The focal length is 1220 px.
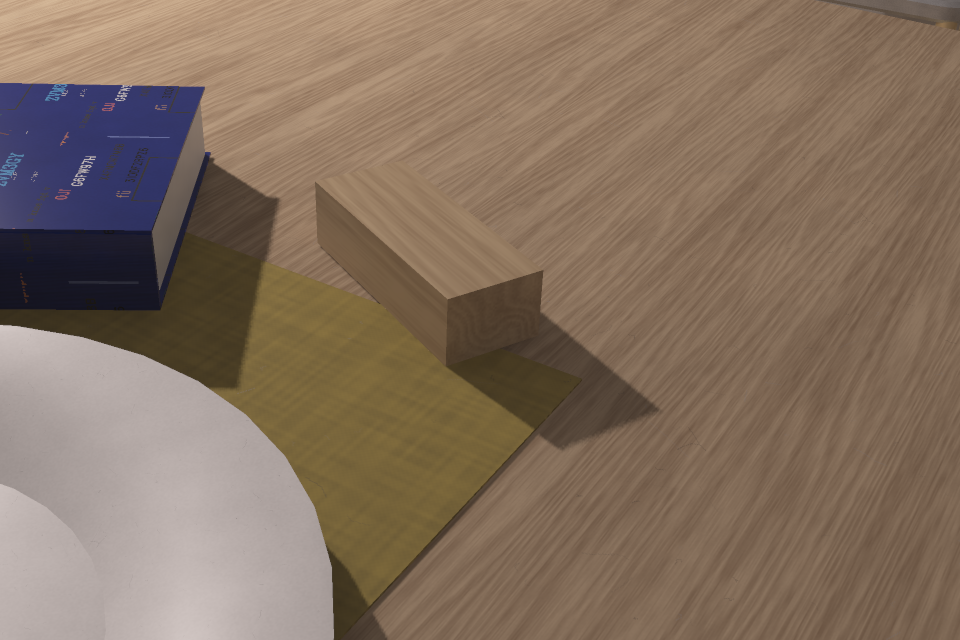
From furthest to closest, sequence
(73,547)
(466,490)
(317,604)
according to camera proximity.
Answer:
1. (466,490)
2. (73,547)
3. (317,604)

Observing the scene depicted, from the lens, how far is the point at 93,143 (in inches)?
17.09

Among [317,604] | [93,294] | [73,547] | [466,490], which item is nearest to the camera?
[317,604]

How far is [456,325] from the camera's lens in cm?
37.2

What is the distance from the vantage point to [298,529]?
0.294m

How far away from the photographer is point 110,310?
398 mm

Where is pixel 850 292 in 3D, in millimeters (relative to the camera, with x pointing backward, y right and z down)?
(-427, 129, -10)

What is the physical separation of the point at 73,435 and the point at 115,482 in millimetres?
23

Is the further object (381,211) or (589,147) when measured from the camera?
(589,147)

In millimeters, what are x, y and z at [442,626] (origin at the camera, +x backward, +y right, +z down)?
(-291, -9, 73)

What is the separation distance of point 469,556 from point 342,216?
14.7 cm

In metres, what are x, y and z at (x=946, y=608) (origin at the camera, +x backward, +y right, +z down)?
(-0.302, 0.115, 0.071)

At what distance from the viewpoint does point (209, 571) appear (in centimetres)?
28.6

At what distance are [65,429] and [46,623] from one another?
65mm

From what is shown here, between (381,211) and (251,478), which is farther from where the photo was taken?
(381,211)

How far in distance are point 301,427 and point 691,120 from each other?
0.271 meters

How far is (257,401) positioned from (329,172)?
15.3 centimetres

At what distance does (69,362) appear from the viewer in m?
0.349

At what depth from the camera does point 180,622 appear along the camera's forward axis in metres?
0.275

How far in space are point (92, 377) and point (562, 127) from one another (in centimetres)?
25.9

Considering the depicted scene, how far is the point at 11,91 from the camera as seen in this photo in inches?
18.48

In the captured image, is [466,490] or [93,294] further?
[93,294]

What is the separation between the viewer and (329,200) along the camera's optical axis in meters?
0.420
